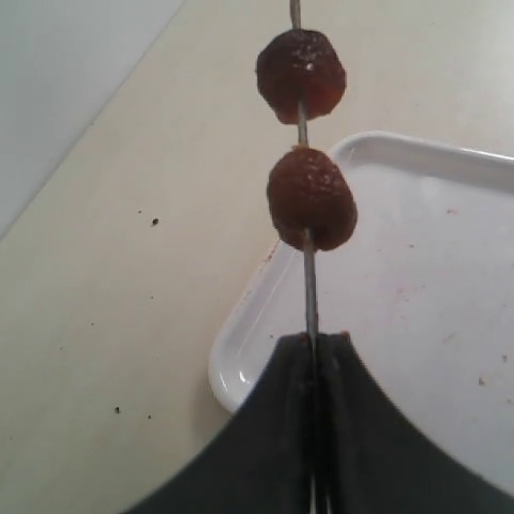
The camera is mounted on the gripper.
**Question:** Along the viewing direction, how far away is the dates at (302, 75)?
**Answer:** roughly 13.2cm

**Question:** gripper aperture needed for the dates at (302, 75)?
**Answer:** roughly 2.2cm

